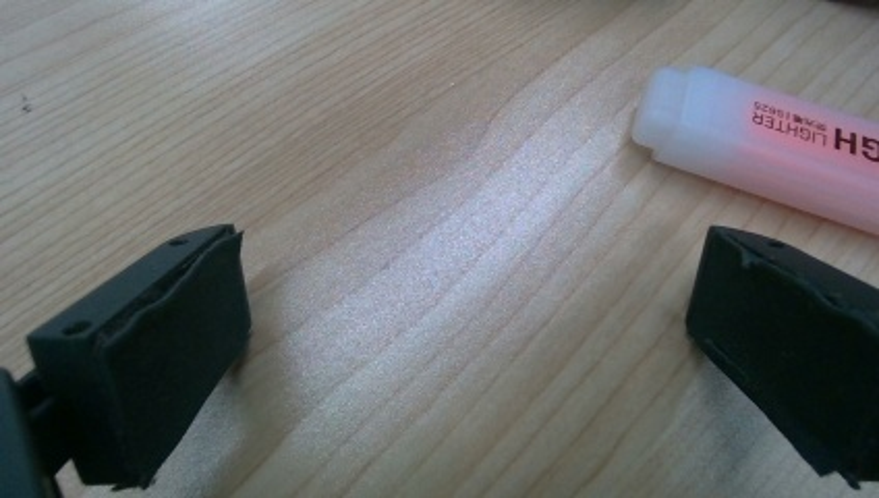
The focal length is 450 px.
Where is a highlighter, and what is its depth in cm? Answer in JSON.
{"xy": [766, 146], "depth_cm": 9.9}
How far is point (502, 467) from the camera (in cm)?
8.5
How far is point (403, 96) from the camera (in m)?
0.119
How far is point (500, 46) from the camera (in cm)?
12.7
